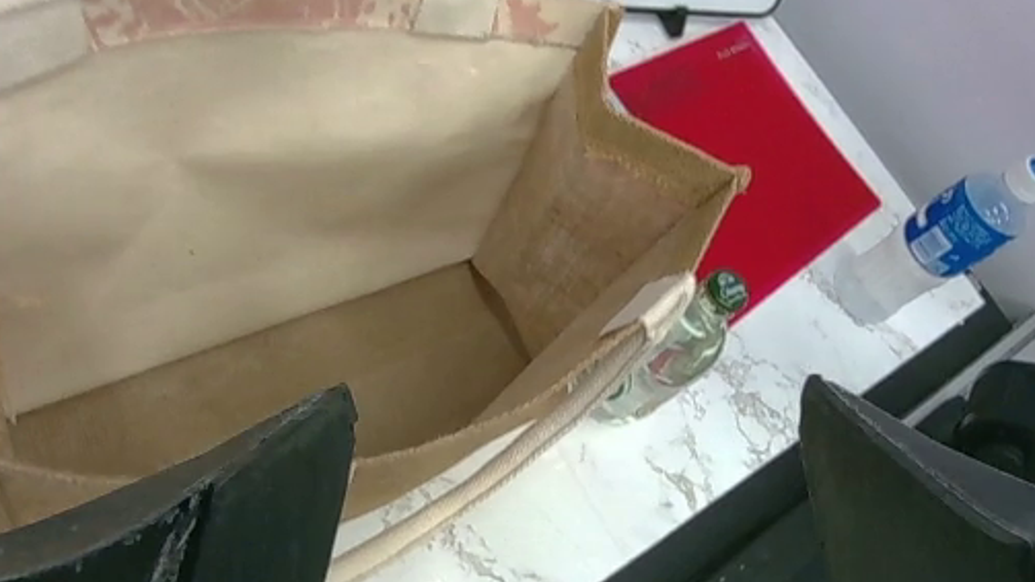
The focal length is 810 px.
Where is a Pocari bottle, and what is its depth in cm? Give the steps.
Location: (974, 216)
Endpoints: (926, 206), (969, 269)
Span in pixels = sqrt((969 - 926)^2 + (269 - 206)^2) = 76 px
Actual span ≈ 6.2 cm
Depth = focal length * actual span / span in pixels = 810 * 6.2 / 76 = 66.1 cm
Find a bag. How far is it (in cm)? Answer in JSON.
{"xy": [210, 200], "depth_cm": 41.8}
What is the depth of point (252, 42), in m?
0.352
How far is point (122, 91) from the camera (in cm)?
33.1
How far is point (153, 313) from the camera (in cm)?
44.7
